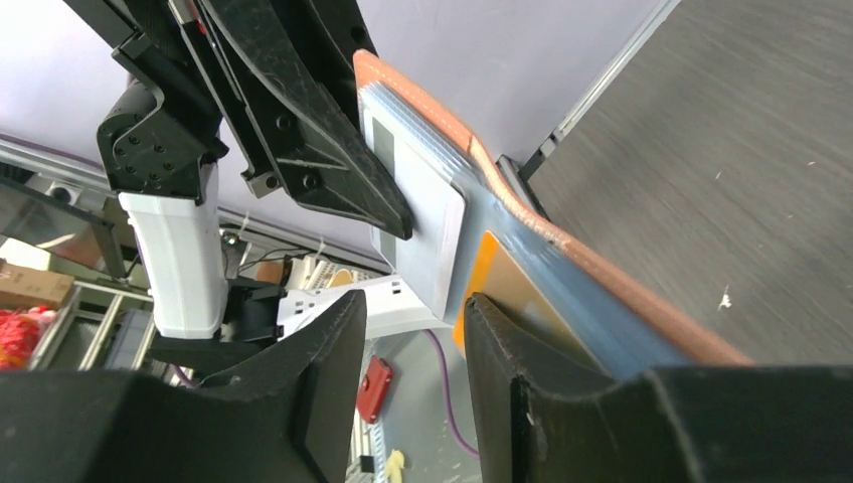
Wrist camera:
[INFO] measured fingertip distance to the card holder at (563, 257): 5.6 centimeters
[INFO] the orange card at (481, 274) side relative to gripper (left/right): Right
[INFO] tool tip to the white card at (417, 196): 3.6 centimeters
